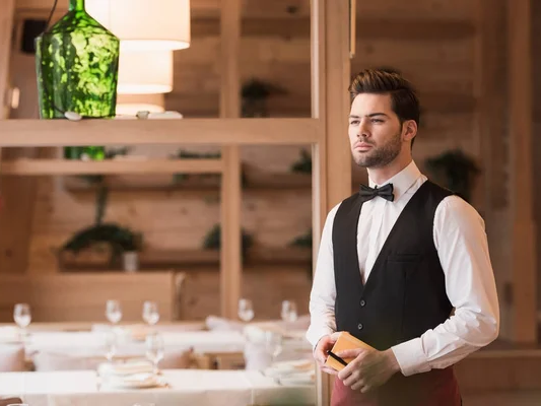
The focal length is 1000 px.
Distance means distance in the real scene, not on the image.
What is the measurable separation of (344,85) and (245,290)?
288 inches

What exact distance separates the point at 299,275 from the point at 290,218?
578 mm

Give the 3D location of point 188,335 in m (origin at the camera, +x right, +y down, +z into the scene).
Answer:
(-0.49, 0.78, 5.92)

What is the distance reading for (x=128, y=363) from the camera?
3.97 meters

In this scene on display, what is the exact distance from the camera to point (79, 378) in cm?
399

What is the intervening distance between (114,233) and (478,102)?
12.6 ft

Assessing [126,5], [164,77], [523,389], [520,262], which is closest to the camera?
[126,5]

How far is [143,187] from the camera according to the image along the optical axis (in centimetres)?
982

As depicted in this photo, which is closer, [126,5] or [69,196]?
[126,5]

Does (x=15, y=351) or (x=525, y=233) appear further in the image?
(x=525, y=233)

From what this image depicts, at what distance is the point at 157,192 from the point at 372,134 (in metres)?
7.59

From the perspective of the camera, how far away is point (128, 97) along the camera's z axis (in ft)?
16.3

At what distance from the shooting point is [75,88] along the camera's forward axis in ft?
8.91

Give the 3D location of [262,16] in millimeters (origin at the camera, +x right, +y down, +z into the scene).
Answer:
(-80, -1843, 9899)

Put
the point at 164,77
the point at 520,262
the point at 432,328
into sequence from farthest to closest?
the point at 520,262 → the point at 164,77 → the point at 432,328

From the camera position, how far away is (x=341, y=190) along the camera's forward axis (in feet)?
9.12

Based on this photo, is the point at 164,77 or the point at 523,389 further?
the point at 523,389

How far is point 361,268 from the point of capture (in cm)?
252

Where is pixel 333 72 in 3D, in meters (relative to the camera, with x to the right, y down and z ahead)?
(0.17, -0.36, 2.78)

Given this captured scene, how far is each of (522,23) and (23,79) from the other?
4424mm

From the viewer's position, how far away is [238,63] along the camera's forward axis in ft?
24.5

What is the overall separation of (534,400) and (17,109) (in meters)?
4.57

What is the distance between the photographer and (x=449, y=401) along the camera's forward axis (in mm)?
2504
